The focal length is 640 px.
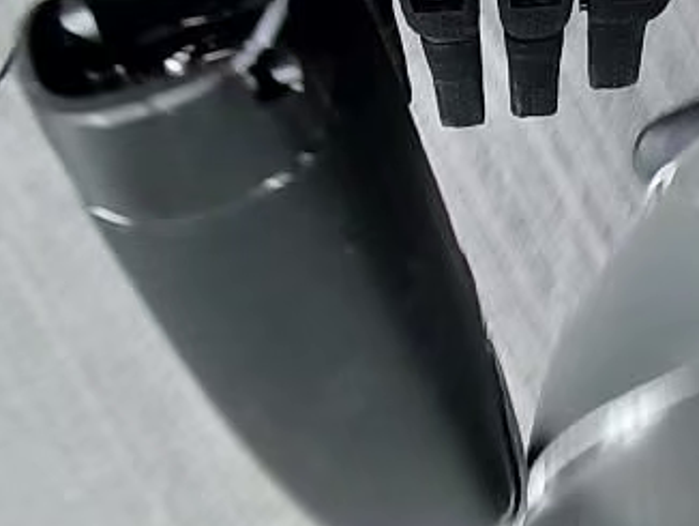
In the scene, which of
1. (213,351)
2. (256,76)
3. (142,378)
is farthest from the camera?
(142,378)

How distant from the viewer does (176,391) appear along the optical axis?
3.056 ft

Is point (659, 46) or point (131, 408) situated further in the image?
point (131, 408)

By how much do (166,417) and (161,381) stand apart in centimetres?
5.2

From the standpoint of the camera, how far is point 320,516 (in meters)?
0.10

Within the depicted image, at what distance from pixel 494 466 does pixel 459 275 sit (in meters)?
0.03

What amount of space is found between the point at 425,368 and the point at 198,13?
4.6cm

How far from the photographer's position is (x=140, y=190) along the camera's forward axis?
65 millimetres

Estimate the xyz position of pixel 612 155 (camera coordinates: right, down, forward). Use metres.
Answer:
(0.247, -0.101, 0.576)

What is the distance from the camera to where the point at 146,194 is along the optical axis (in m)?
0.07

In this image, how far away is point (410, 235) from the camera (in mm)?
72

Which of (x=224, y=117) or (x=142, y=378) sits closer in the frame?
(x=224, y=117)

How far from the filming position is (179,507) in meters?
0.98

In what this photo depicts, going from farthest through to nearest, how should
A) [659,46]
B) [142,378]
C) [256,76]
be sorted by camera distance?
1. [142,378]
2. [659,46]
3. [256,76]

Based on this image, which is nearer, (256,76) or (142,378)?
(256,76)

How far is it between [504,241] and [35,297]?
0.69m

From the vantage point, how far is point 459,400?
0.09 metres

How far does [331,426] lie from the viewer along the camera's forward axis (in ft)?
0.28

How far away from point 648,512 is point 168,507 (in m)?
0.96

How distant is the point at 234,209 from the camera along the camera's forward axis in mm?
65

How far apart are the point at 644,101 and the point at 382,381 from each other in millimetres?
563

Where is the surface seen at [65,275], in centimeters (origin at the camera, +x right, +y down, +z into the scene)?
(-37.6, 1.2, 97.4)

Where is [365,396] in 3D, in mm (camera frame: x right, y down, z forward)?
(2, 16, 81)
